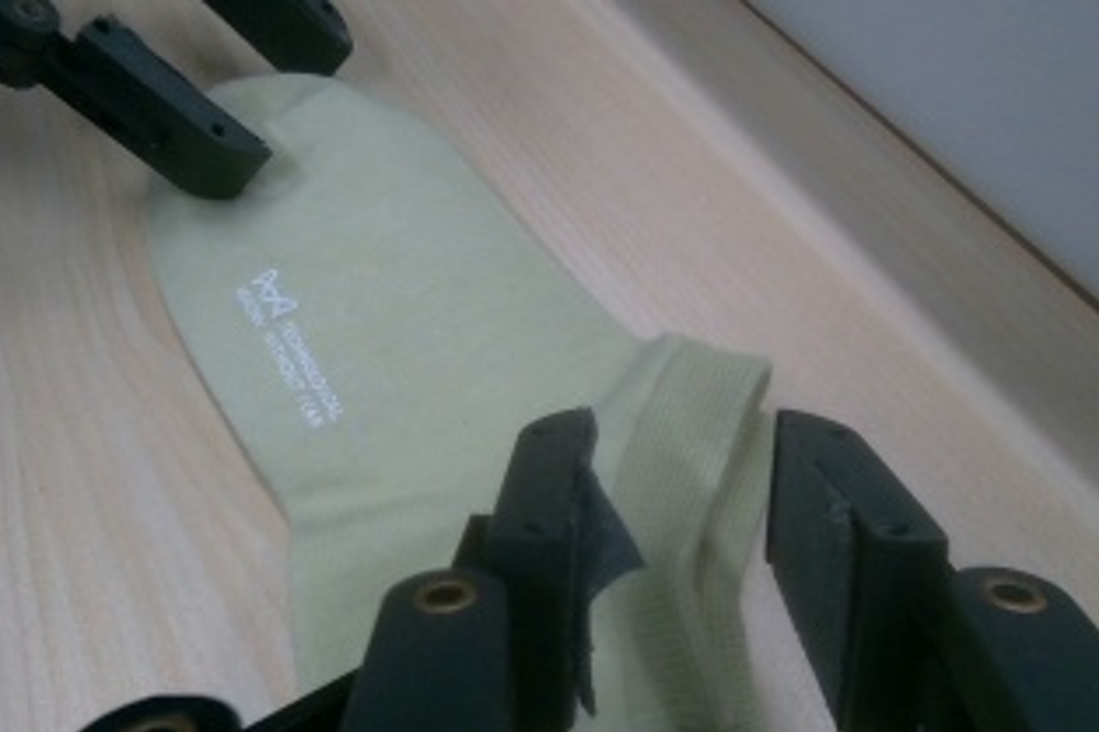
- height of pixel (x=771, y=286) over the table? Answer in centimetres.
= 0.0
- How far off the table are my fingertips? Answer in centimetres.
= 3.5
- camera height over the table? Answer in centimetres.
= 13.6
